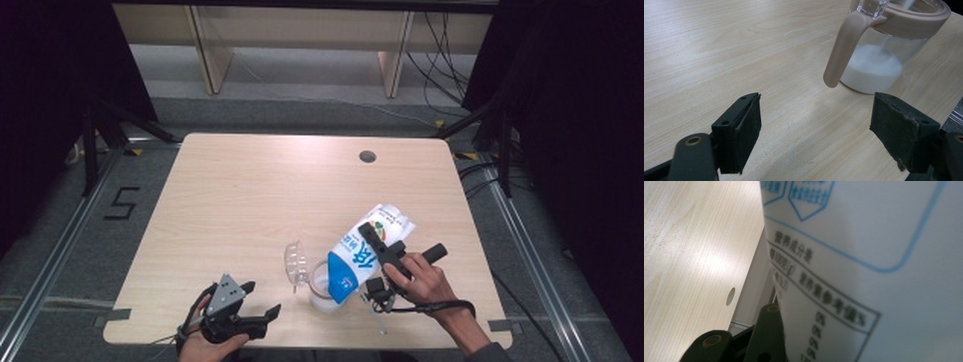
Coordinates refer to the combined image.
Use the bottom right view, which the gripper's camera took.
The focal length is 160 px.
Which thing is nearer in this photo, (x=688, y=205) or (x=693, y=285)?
(x=688, y=205)

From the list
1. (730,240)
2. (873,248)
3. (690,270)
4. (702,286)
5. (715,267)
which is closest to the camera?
(873,248)

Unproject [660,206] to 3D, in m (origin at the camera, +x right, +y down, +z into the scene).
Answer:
(-0.129, -0.058, 0.146)

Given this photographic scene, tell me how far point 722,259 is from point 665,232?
143 mm

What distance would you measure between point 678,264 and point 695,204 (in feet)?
0.238

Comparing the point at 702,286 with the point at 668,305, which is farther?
the point at 702,286

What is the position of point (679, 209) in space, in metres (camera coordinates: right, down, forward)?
(-0.129, -0.065, 0.169)

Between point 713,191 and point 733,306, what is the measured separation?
0.311 meters

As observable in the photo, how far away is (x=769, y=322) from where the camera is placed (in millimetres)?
81

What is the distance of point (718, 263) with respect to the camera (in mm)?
288

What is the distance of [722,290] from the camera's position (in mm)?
341

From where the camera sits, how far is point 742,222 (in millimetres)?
355

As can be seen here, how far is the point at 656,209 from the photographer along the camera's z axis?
0.144 meters

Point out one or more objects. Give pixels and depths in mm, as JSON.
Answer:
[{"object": "printed carton wall", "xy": [870, 256], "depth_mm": 48}]

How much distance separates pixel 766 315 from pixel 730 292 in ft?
1.148

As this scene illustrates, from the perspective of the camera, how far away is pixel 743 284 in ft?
1.614

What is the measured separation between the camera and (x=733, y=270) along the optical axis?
377mm

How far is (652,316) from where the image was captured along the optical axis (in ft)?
0.561
